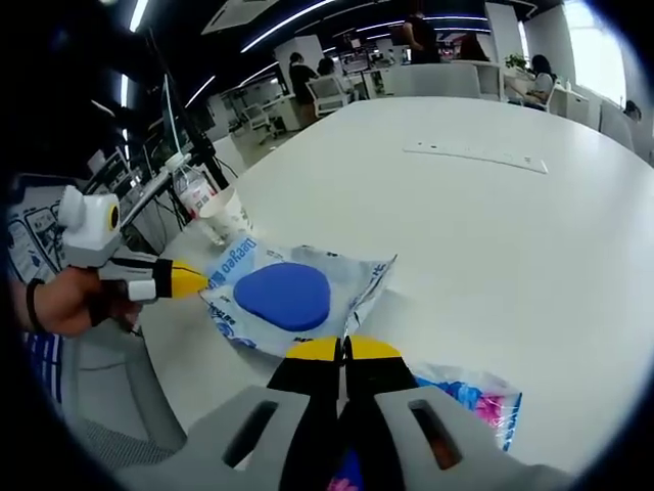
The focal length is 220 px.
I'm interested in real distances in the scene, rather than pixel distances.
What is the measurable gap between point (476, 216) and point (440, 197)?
0.059 m

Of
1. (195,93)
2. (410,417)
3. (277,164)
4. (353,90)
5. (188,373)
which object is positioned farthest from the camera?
(195,93)

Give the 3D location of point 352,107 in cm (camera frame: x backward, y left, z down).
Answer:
(-83.2, -6.8, -58.5)

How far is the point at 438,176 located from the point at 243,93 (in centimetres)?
550.6

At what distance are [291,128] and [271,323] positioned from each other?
4322 millimetres

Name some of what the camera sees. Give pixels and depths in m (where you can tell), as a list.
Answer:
- clear plastic packet (291,298)
- white table (491,226): 0.206 m
- water bottle (190,189)
- paper cup (227,215): 0.266 m
- thin strip (475,154): 0.315 m

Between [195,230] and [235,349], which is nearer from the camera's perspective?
[235,349]

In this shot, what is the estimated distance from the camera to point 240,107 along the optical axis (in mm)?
4057

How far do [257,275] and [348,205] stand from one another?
6.53 inches

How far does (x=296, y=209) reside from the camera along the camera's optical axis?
34.7cm

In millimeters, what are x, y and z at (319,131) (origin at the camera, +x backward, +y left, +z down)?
(-663, 59, -365)

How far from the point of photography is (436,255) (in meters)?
0.207

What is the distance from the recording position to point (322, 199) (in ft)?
1.124

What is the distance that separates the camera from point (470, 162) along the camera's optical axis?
0.999 feet

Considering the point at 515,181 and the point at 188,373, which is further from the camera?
the point at 515,181

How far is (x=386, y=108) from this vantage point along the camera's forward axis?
681 millimetres

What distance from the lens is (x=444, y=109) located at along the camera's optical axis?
546mm

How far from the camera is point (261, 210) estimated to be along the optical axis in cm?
38.5
